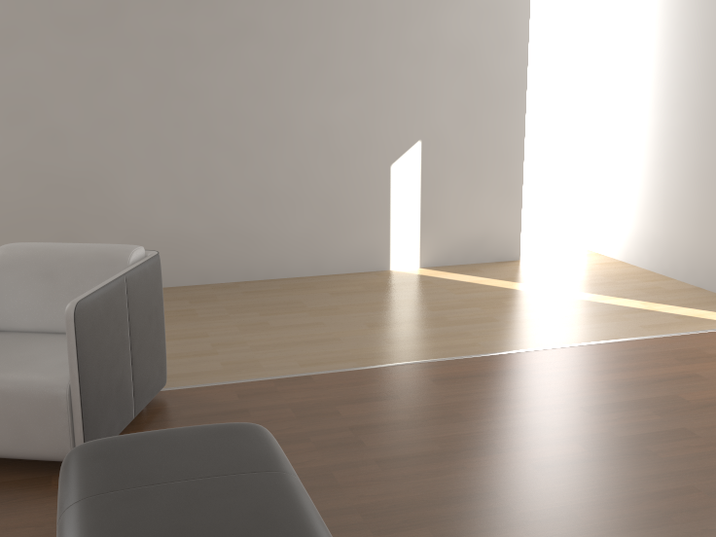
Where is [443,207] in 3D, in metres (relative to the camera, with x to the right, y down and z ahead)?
(0.62, -0.45, 6.36)

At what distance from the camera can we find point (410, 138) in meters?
6.16

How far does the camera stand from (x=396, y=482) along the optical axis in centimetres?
306

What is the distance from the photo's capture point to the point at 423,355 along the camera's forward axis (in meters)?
4.43

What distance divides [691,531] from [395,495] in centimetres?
94

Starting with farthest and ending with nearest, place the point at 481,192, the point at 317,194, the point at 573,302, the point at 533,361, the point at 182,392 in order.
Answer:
the point at 481,192 → the point at 317,194 → the point at 573,302 → the point at 533,361 → the point at 182,392

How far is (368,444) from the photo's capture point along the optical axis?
11.1 ft

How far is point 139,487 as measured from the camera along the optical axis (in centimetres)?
227

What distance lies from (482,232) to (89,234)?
9.31 feet

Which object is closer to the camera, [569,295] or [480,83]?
[569,295]

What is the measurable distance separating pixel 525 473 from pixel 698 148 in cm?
340

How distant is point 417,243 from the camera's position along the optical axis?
6.35 m

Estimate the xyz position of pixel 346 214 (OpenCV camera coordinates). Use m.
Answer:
(-0.08, -0.38, 6.14)

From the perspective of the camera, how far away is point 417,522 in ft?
9.15

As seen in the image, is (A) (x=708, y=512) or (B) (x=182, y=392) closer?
(A) (x=708, y=512)

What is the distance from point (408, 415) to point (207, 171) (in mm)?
2749

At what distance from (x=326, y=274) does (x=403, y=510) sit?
11.2 ft

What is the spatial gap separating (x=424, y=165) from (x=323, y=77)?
0.98m

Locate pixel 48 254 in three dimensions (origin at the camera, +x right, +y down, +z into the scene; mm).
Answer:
(-1310, -60, 3599)

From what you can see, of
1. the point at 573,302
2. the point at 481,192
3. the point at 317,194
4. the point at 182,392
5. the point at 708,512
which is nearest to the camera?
the point at 708,512

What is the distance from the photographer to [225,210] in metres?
5.86

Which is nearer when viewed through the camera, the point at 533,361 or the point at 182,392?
the point at 182,392

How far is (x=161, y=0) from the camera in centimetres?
544
